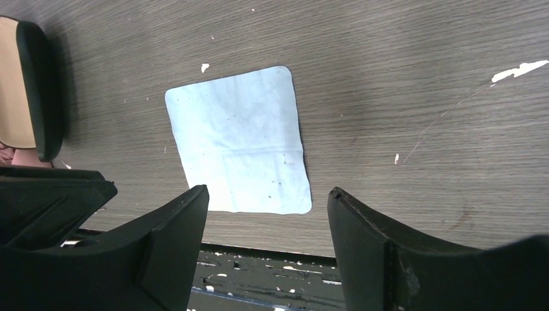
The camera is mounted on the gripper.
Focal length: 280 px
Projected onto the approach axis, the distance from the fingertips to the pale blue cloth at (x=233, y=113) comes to 11.8 cm.
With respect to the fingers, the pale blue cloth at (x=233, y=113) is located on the left.
